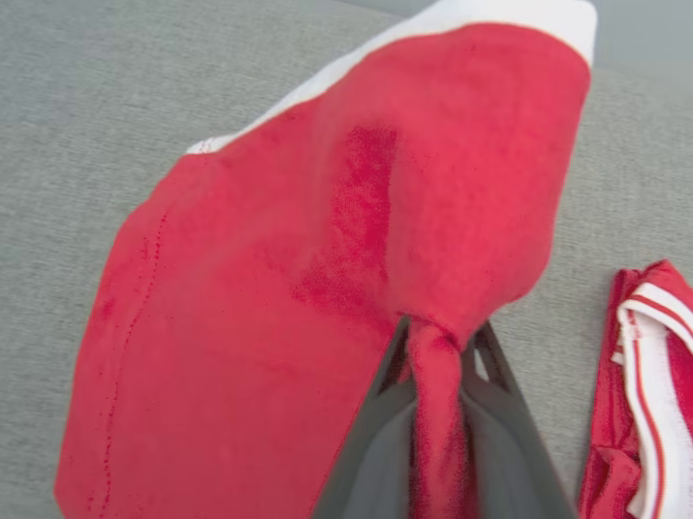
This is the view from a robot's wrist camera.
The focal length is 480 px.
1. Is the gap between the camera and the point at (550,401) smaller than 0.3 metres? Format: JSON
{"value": true}
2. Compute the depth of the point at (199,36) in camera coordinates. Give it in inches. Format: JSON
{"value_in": 10.9}
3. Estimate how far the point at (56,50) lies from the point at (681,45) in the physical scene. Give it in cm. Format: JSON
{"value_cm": 59.6}
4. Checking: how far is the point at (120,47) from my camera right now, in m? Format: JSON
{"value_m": 0.266}
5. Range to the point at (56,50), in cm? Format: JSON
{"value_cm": 26.1}
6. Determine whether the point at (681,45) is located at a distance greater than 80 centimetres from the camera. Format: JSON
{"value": false}
